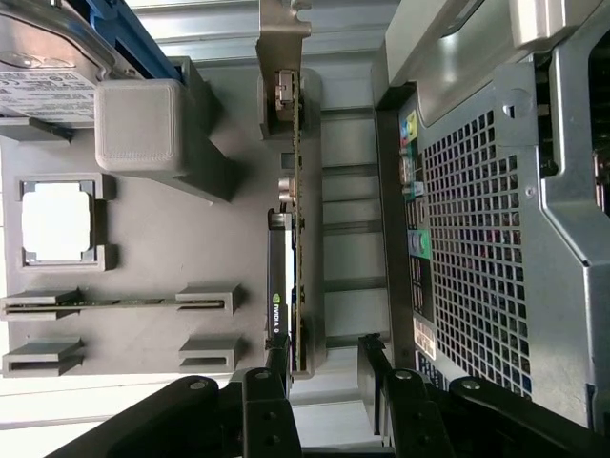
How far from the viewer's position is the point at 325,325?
10.42 inches

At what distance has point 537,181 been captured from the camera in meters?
0.11

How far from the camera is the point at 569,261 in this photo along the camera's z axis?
10.1 cm

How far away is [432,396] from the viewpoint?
97mm

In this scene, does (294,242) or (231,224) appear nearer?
(294,242)

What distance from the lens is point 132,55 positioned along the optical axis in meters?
0.16

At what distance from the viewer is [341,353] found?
0.27m

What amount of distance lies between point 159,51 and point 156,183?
0.10 m

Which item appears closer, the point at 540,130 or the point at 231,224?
the point at 540,130

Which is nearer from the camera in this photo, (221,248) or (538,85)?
(538,85)

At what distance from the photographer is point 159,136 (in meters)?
0.12

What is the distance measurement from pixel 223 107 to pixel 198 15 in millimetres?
68

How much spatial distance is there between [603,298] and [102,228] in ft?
0.87

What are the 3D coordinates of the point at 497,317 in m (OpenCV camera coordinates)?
(0.074, 0.032, 0.142)

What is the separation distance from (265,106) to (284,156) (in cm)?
5.1

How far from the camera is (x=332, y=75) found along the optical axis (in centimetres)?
26.2

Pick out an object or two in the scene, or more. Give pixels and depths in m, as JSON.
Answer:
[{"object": "silver end bracket", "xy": [283, 39], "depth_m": 0.144}, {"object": "holder", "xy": [161, 258], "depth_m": 0.258}, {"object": "gpu", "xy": [289, 239], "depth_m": 0.182}]

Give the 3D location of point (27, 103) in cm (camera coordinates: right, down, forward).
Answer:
(-14.6, -6.9, 19.6)
